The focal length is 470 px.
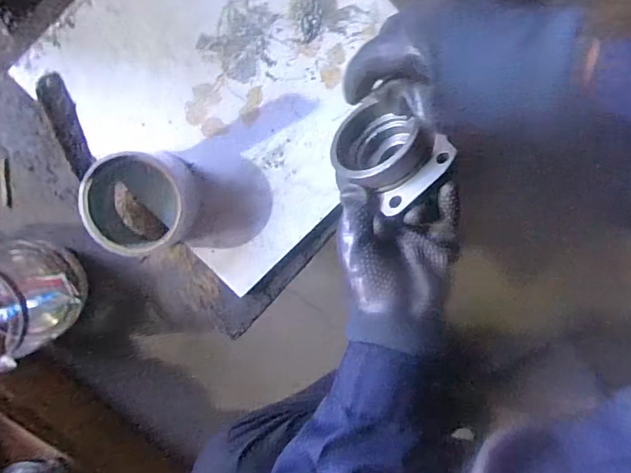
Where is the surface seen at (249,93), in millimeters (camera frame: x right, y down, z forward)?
(-61, -136, 446)

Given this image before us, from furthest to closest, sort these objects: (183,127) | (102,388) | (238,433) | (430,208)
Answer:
(102,388) → (183,127) → (238,433) → (430,208)

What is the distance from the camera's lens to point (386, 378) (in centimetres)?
34.2

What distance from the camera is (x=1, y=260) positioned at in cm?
76.4

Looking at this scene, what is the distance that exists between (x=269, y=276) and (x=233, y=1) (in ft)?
0.856

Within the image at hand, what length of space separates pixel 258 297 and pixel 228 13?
0.892ft

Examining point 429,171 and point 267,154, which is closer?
point 429,171

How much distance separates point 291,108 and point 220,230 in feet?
0.450

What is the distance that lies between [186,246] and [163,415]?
439 millimetres

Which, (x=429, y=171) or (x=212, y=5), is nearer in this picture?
(x=429, y=171)

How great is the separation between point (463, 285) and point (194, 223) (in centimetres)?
44.8

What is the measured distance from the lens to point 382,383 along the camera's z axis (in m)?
0.342

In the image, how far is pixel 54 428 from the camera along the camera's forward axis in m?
0.752

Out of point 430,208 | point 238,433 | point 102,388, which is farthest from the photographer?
point 102,388

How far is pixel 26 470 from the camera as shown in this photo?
709 mm

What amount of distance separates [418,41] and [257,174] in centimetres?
24.3

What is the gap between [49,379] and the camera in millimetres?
759

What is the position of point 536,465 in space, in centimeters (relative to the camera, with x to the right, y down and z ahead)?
(11.5, 11.9, 24.1)

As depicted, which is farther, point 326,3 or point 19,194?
point 19,194

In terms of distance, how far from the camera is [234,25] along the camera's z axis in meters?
0.435

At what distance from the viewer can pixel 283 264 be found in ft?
1.572

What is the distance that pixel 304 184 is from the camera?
460 millimetres

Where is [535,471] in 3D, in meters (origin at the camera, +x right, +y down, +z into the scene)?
(0.113, 0.121, 0.238)
